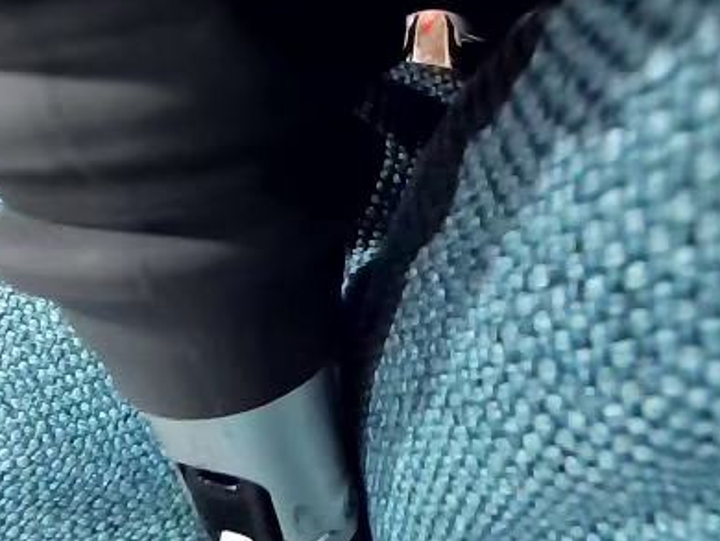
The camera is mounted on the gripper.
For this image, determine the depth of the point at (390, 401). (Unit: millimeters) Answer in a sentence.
I'd estimate 69 mm.

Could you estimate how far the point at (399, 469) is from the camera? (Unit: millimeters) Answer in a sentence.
Its depth is about 71 mm.

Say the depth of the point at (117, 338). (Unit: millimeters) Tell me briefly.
Roughly 66 mm.

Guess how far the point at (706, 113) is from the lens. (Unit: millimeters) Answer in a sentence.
It's about 42 mm away.

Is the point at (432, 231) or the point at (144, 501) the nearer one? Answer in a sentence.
The point at (432, 231) is closest.

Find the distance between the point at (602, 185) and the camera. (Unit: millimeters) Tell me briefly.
47 mm, roughly.

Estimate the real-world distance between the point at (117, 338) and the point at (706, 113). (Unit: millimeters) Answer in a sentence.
The distance is about 63 mm.

